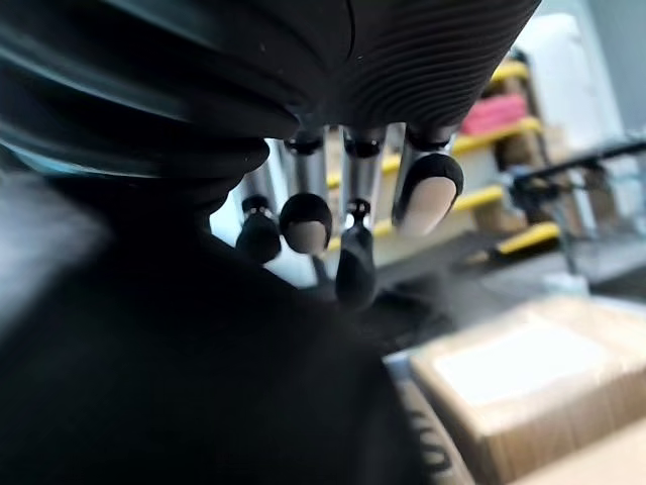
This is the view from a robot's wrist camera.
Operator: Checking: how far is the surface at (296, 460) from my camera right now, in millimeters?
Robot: It's 68 mm away.
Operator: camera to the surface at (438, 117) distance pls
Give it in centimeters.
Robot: 9.0 cm.
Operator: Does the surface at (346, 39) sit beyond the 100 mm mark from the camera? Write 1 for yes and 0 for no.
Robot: 0
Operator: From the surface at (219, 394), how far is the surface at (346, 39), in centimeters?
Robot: Just about 8.1 cm.
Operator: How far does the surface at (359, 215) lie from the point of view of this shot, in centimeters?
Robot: Depth: 12.8 cm.
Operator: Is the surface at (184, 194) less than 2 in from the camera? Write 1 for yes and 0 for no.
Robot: 0
